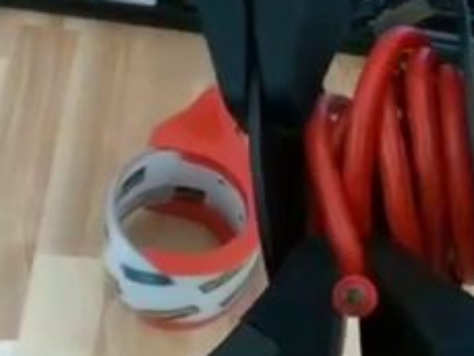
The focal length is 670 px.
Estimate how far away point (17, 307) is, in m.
0.343
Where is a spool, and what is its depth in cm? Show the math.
Position in the image: (185, 179)
Endpoints: (164, 120), (190, 325)
Apparent size = √((190 − 164)² + (325 − 120)²) = 207 px
Physical size ≈ 11.3 cm
Distance from the camera = focal length × physical size ÷ apparent size = 670 × 11.3 ÷ 207 = 36.6 cm
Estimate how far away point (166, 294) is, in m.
0.332
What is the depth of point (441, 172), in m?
0.105
